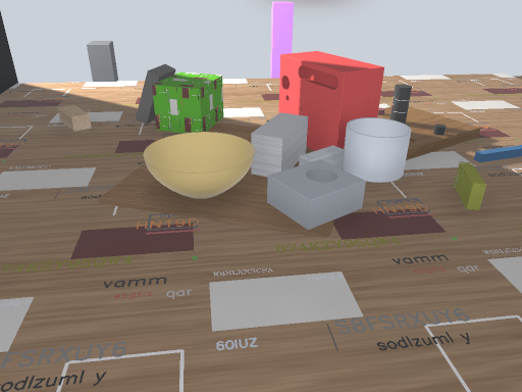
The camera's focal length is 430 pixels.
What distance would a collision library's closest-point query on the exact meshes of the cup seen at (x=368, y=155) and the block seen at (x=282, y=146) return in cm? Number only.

6.6

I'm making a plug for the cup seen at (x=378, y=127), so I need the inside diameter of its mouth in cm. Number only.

8.4

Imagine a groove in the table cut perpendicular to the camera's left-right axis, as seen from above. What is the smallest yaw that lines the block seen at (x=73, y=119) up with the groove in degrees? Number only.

40

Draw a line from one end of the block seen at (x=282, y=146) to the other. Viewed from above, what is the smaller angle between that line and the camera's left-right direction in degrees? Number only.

66

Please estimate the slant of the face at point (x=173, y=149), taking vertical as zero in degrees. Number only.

26

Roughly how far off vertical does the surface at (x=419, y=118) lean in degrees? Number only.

90

